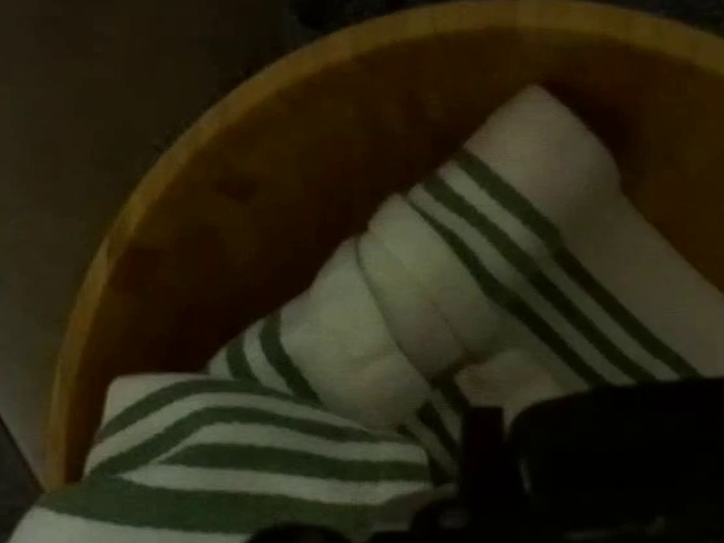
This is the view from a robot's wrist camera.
The depth of pixel (142, 83) is 0.448m.
For pixel (81, 68) versus pixel (329, 130), the deeper object is pixel (81, 68).
From the viewpoint of this photo, pixel (445, 368) is 0.313m away.
The estimated depth of pixel (154, 18) from the camera is 0.440m.
In this image, the depth of pixel (139, 114) is roughly 0.452m.
